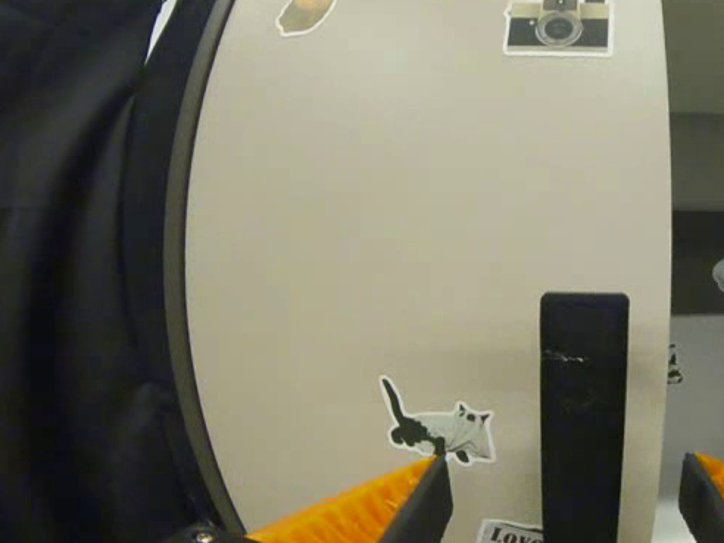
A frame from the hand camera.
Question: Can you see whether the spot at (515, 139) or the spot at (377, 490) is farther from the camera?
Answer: spot at (515, 139)

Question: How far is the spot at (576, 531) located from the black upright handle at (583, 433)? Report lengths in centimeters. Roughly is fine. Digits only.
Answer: 5

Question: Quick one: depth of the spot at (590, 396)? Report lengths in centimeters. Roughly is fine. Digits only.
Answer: 14

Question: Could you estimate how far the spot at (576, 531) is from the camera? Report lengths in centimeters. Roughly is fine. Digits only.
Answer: 14

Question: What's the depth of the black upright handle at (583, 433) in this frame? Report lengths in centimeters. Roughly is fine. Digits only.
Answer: 14

